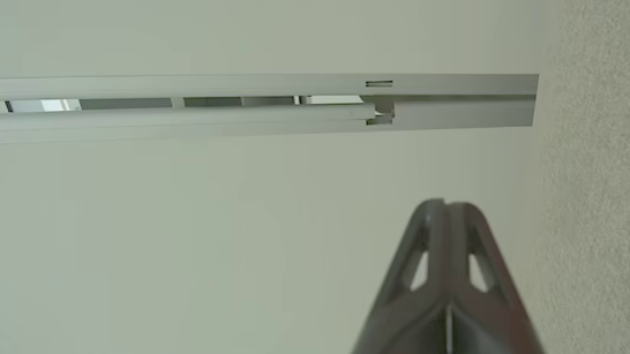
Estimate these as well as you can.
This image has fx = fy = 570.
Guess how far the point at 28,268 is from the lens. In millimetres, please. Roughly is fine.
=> It's 737 mm away.
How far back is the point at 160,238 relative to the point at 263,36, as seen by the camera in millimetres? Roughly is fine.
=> Close to 106 mm.
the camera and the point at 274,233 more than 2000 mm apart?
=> no
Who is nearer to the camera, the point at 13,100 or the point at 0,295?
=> The point at 13,100 sits closer.
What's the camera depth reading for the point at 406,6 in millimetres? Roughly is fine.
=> I'd say 568 mm.
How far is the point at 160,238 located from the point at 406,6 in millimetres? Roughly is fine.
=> Somewhere around 383 mm.
